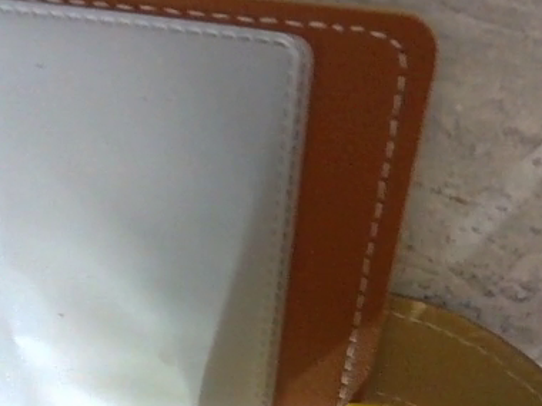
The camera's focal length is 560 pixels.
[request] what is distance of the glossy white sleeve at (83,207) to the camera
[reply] 0.084 metres.
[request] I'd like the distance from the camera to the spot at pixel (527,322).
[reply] That's 0.087 metres.
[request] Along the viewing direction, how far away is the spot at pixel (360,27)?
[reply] The camera is 0.071 metres from the spot at pixel (360,27).
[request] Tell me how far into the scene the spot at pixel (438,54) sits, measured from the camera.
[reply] Estimated at 0.073 metres.
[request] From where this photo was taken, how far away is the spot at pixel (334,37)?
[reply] That's 0.071 metres.
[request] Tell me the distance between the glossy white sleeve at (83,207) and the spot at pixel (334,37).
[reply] I get 0.044 metres.
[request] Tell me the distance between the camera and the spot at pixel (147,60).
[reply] 0.075 metres.
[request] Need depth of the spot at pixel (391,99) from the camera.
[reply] Its depth is about 0.073 metres.
